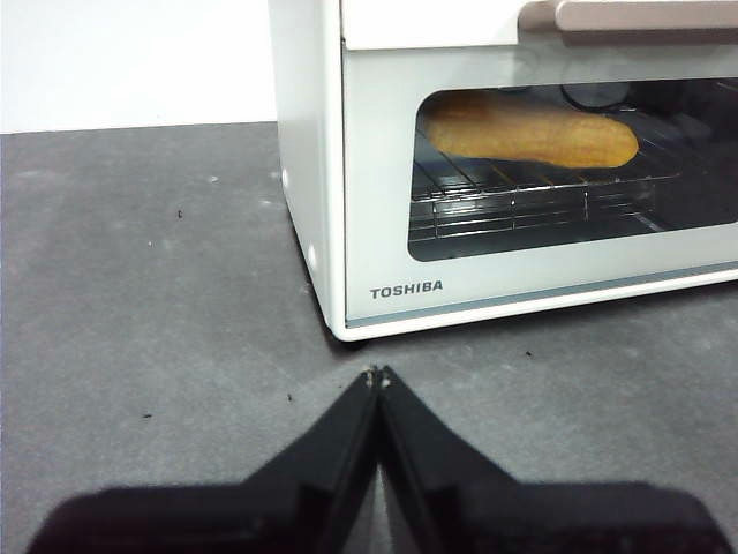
Tell me the distance from the camera to the surface at (x=59, y=252).

16.1 inches

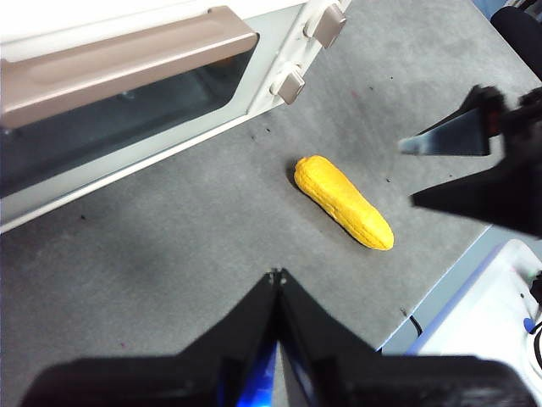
Tell me the distance from the camera to the surface at (x=370, y=308).

15.6 inches

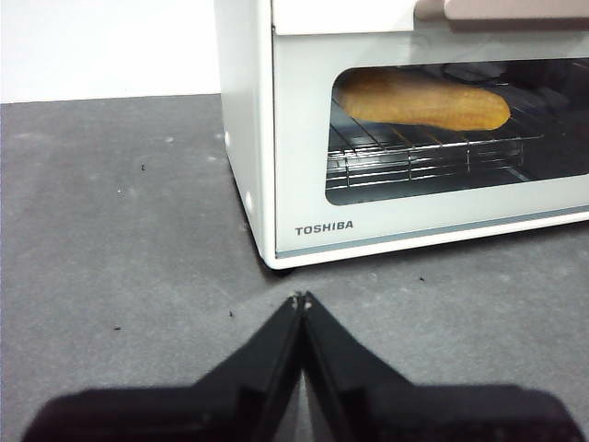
Tell me the distance from the camera to the surface at (x=545, y=279).

12.7 inches

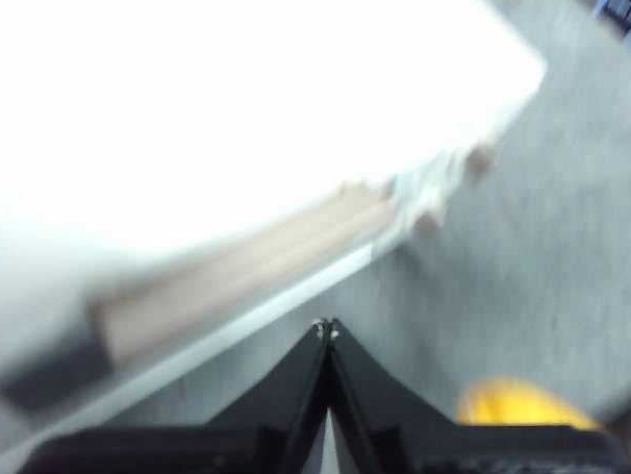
Tell me the distance from the camera to the surface at (x=534, y=40).

27.9 inches

